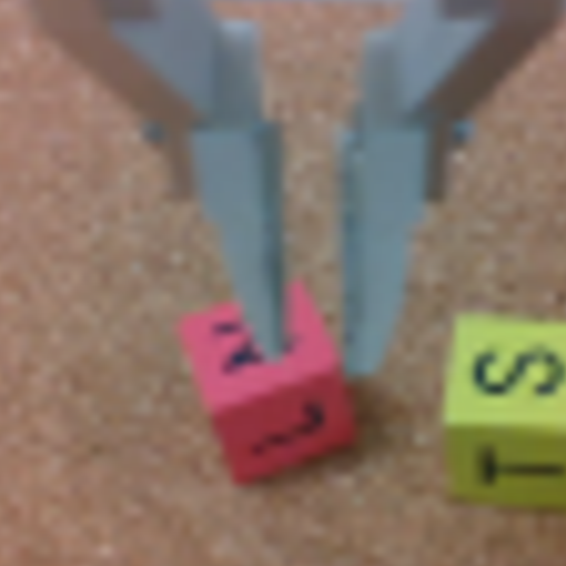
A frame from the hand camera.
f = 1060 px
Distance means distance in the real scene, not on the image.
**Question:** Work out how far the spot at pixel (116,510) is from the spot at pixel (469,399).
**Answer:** 0.10 meters

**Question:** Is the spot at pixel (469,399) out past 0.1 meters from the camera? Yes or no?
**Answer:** Yes

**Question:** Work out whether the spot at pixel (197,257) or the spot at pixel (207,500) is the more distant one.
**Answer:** The spot at pixel (197,257)

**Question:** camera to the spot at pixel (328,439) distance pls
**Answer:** 0.28 meters

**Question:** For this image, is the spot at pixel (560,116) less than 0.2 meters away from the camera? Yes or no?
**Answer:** No

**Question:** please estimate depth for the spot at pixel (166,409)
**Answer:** 0.30 meters

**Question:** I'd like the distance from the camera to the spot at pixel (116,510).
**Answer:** 0.28 meters

